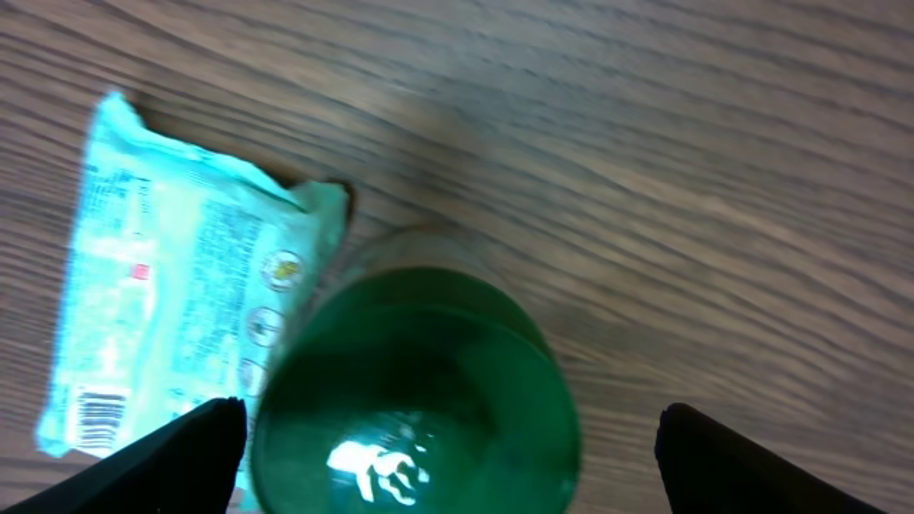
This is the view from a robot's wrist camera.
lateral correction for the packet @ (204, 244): left
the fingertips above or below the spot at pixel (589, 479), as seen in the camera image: above
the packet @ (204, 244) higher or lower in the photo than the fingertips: higher
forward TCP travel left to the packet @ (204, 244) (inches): 2
